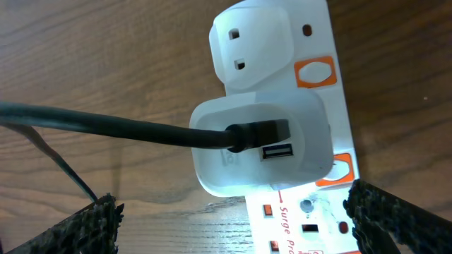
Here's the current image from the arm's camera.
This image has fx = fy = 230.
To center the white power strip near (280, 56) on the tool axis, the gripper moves 3.1 cm right and 5.4 cm up.
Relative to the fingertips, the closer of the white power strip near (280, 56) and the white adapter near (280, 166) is the white adapter.
